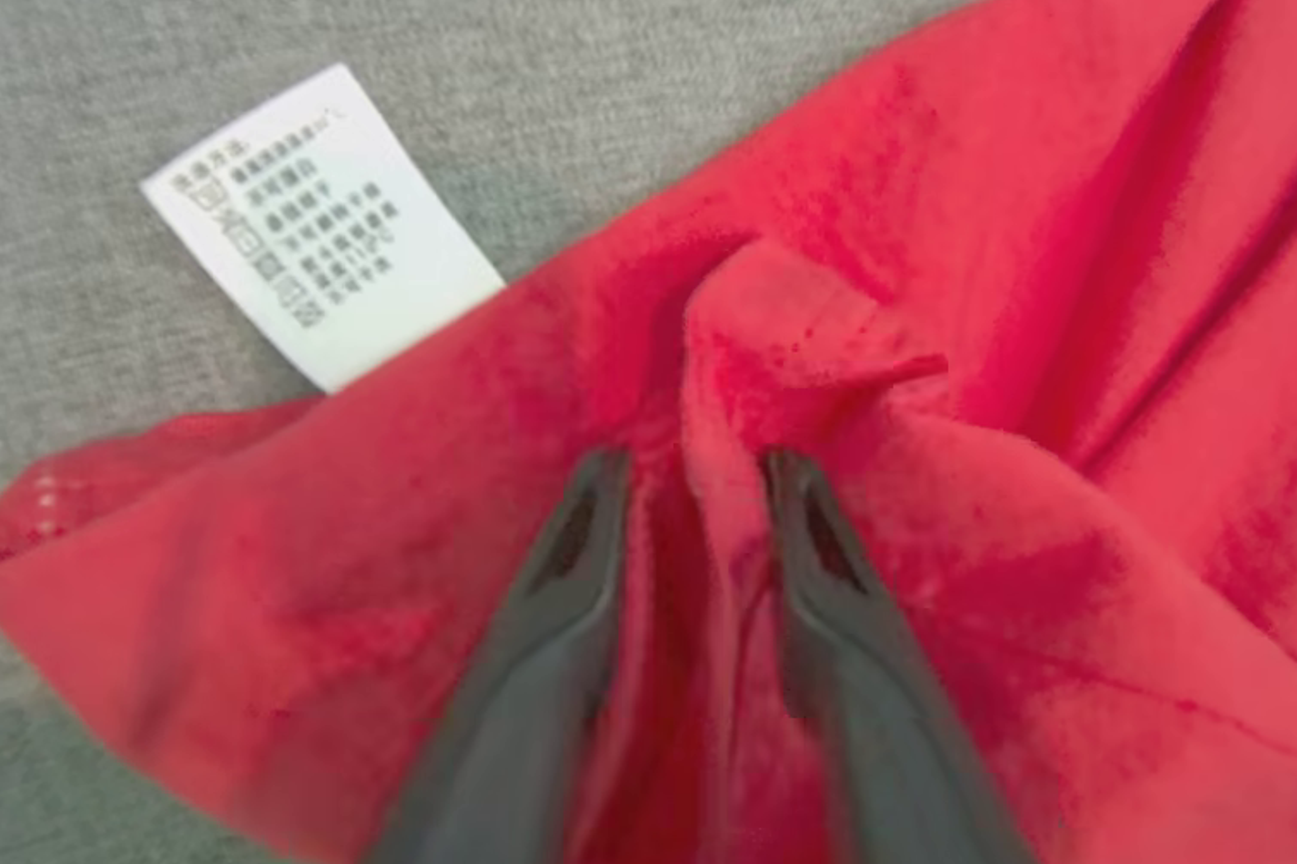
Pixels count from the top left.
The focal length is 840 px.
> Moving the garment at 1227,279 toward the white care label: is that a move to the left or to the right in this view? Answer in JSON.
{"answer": "left"}
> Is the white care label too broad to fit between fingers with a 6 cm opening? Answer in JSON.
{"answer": false}
